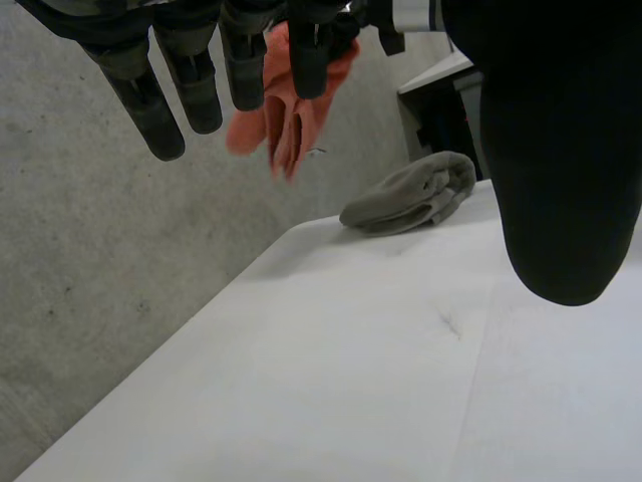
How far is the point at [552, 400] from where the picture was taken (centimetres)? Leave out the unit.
29.2
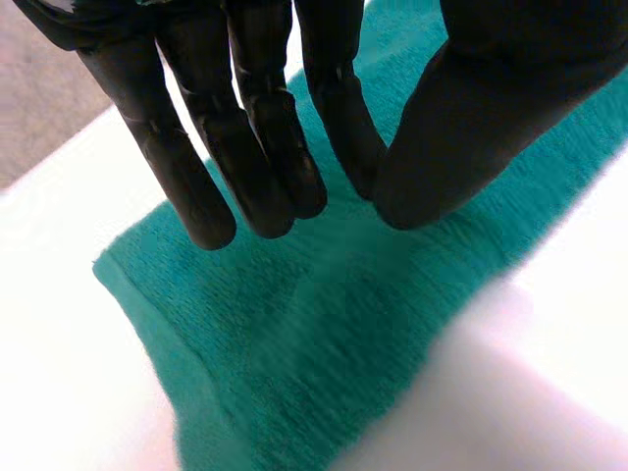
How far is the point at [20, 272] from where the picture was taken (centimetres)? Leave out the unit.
29.5
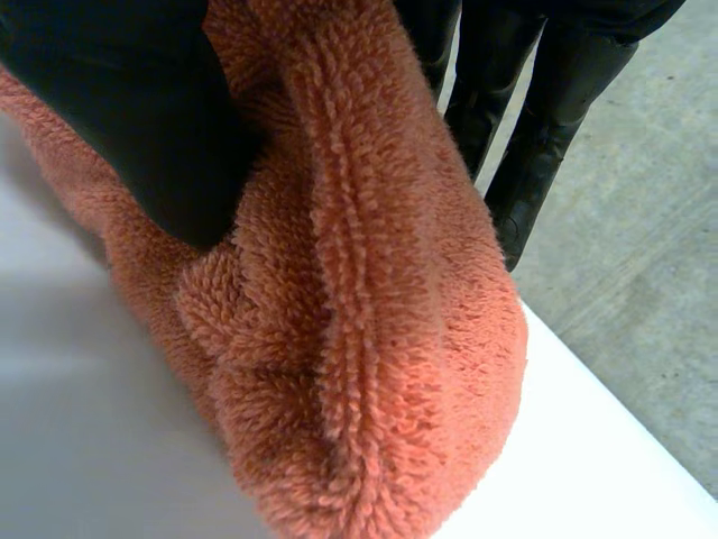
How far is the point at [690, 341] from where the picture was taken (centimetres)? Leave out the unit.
48.9
